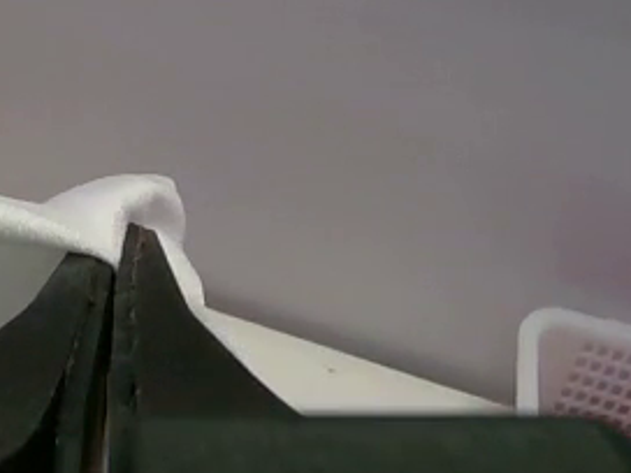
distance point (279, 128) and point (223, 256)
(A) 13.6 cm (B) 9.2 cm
A
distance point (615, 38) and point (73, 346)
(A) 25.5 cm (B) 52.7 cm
B
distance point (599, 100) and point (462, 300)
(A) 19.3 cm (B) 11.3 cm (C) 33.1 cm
A
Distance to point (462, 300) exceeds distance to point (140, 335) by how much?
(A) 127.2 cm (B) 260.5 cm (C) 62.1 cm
C
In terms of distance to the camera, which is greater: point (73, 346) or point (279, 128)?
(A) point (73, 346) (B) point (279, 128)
B
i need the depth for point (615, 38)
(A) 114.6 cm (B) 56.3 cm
B
